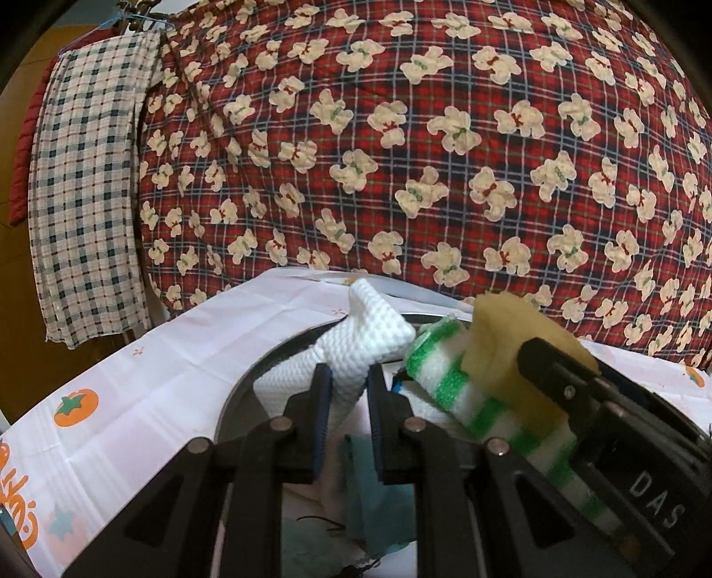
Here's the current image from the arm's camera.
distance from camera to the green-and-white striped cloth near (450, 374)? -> 14.9 centimetres
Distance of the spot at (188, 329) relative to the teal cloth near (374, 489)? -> 30.5 centimetres
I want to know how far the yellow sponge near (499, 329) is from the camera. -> 11.6 centimetres
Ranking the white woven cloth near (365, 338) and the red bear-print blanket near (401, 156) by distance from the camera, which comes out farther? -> the red bear-print blanket
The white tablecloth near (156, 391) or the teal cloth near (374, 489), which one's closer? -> the teal cloth
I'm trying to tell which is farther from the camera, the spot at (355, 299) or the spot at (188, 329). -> the spot at (188, 329)
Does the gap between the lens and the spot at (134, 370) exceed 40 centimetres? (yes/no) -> no
